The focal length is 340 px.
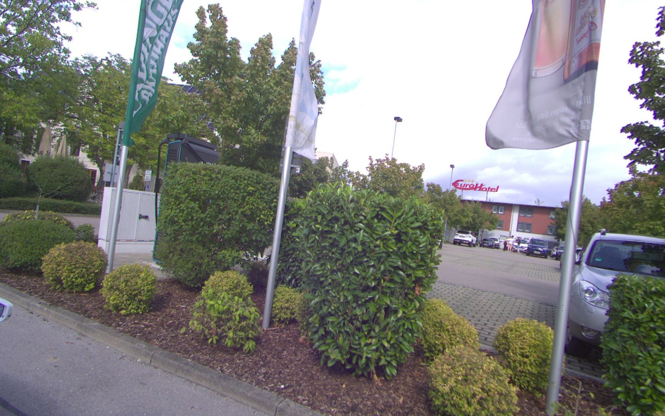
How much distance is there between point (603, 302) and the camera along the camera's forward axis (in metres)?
4.20

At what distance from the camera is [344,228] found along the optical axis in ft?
8.61

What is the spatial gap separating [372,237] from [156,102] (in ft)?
18.8

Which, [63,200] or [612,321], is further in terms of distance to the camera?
[63,200]

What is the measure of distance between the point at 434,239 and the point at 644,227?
1644cm

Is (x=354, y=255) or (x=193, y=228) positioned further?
(x=193, y=228)

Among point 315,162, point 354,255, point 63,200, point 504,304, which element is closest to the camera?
point 354,255

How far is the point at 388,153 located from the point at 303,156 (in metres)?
17.1

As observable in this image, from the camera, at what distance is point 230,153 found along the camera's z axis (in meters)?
10.8

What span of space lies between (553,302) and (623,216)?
9615 millimetres

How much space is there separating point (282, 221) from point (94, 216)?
14.2 metres

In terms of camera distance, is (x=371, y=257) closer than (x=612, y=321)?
Yes

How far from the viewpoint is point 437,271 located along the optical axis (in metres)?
2.65

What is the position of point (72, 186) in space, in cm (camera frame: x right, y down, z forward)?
(-1075, -123, 1404)

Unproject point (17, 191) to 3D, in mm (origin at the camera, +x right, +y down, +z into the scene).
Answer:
(-11661, -930, 12587)

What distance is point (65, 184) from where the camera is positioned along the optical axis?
1387 cm

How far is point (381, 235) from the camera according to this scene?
2.56 m

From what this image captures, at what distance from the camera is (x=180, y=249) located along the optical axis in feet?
14.5

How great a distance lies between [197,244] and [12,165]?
13.4 metres

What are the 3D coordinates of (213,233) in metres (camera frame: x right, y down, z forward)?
(-1.62, 0.21, 4.60)

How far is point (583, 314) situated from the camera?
4160mm

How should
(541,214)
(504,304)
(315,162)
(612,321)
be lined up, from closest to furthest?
(612,321) < (315,162) < (504,304) < (541,214)

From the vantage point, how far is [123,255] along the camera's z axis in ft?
22.3
